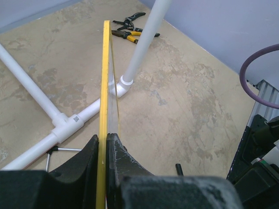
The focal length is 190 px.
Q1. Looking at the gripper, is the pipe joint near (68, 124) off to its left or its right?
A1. left

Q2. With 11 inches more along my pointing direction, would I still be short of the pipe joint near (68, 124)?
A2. no

